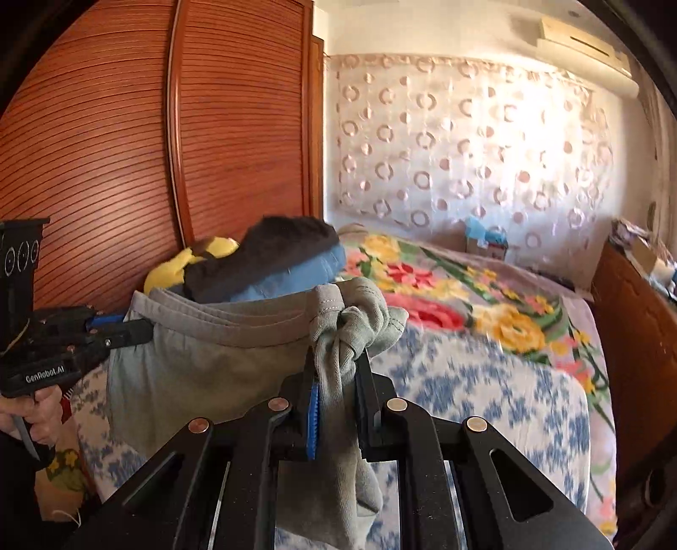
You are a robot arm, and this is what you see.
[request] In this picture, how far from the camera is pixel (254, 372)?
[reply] 14.7 cm
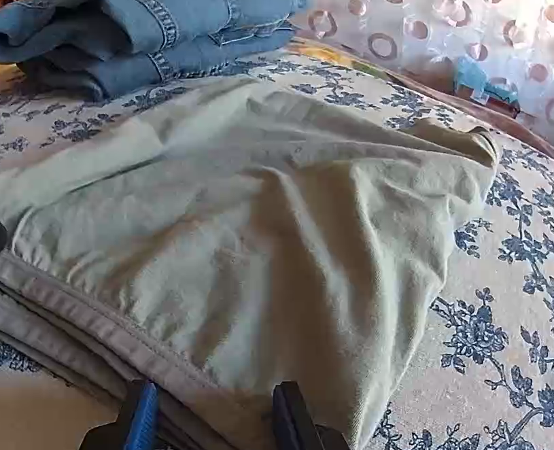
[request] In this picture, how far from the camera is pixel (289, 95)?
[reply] 29.4 cm
